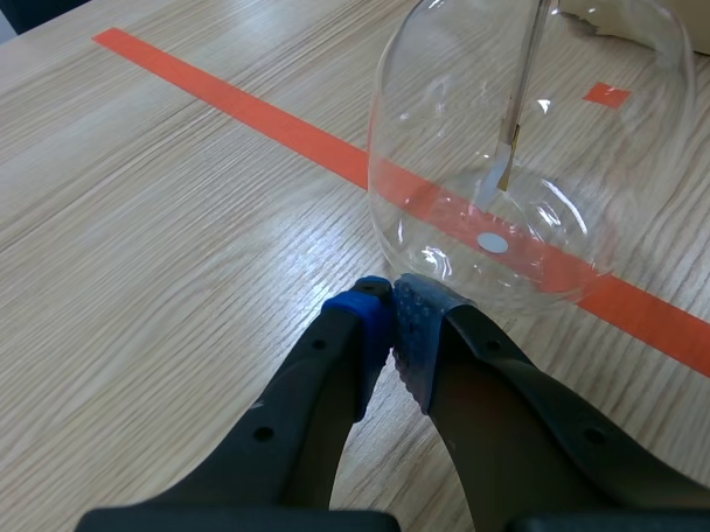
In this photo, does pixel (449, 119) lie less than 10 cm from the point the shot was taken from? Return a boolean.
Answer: False
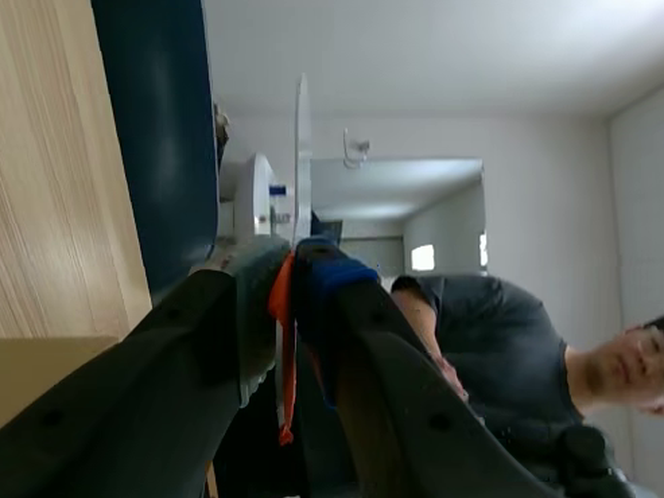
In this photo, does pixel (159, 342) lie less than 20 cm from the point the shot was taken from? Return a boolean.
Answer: True
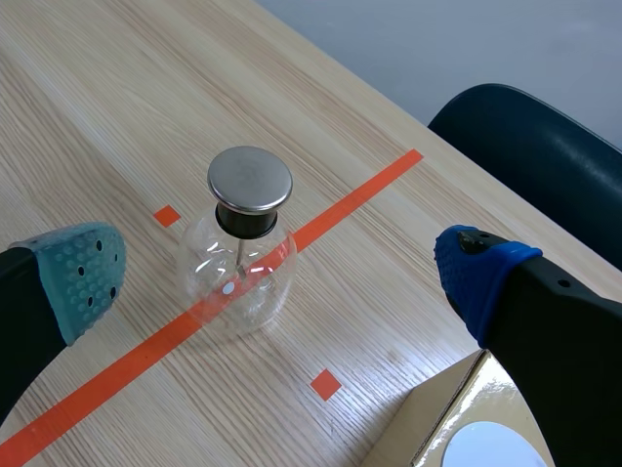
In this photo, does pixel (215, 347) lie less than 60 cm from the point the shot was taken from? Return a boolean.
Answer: True
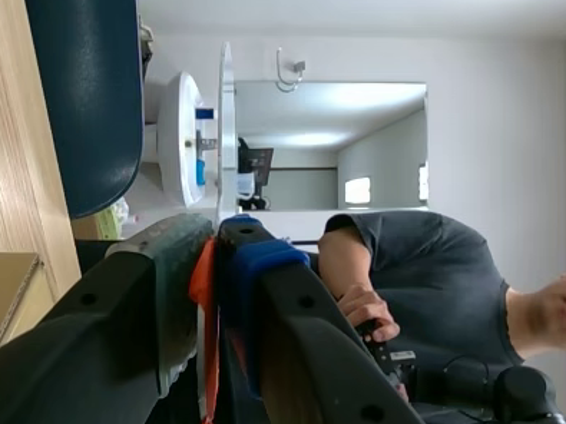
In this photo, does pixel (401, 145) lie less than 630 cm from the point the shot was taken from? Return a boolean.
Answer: True
